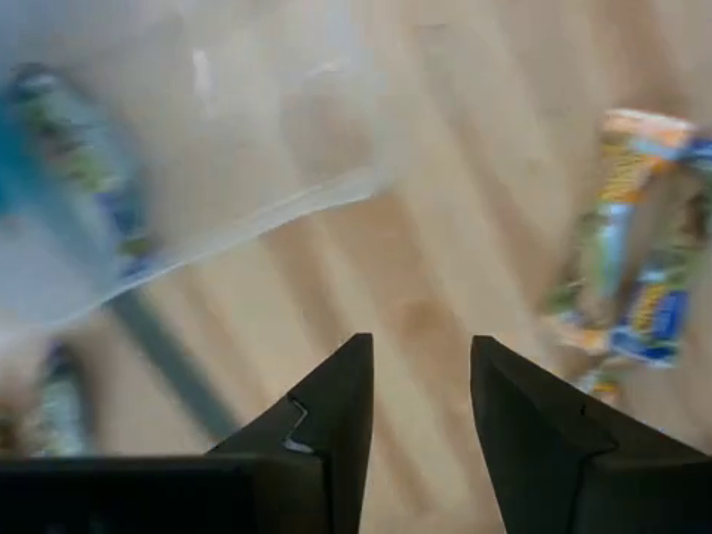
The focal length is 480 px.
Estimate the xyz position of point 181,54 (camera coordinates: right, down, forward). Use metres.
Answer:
(-0.097, -0.119, 0.272)

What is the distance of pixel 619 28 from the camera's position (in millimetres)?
256

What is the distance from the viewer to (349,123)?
0.904ft

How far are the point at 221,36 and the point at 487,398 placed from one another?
255 mm

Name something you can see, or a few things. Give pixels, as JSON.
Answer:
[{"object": "clear tub", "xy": [123, 163]}]

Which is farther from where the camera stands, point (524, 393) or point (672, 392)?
point (672, 392)

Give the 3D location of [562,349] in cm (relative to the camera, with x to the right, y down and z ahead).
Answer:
(13.2, 5.2, 29.8)

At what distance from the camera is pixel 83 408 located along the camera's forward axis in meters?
0.32

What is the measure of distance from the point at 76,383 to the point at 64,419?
0.89 inches

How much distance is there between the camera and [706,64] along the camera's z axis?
258 mm

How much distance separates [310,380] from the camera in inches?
3.15

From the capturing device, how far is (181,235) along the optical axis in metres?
0.29

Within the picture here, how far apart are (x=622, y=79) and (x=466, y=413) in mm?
222

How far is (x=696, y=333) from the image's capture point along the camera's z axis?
293 millimetres

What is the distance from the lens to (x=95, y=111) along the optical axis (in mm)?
281

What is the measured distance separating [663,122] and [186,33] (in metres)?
0.27

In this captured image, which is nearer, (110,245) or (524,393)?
(524,393)

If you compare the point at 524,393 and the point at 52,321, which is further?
the point at 52,321
